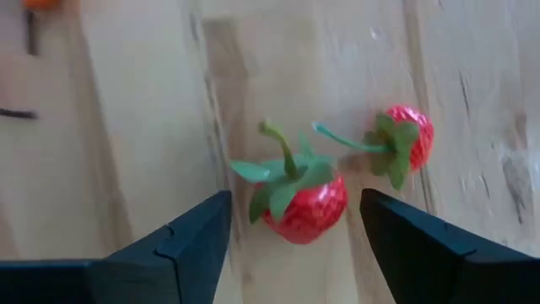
Taken left-right from the claw, the red strawberry near (314,211) is located 0.2cm right.
